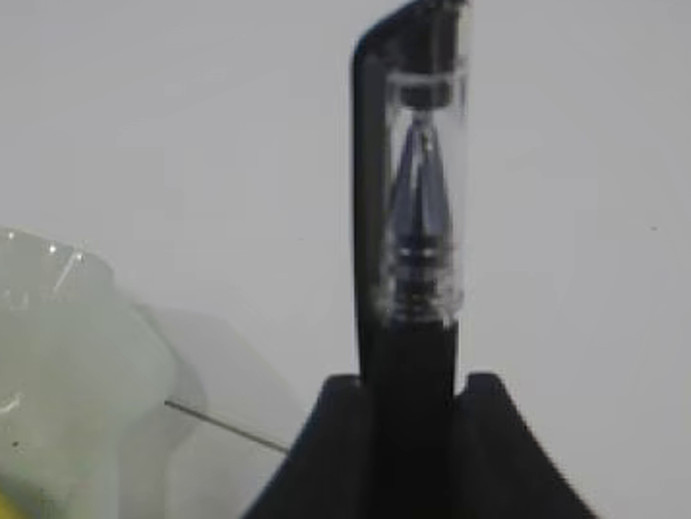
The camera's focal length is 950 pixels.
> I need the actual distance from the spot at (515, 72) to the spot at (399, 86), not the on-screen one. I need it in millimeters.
515mm.
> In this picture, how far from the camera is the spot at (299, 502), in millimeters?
88mm.
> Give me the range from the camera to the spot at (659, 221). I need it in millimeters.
458mm.
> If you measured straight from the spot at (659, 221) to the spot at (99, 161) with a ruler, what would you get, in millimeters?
301mm.
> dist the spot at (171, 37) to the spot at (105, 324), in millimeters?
356mm.
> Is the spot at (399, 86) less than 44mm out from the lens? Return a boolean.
False
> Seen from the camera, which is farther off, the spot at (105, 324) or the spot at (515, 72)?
The spot at (515, 72).
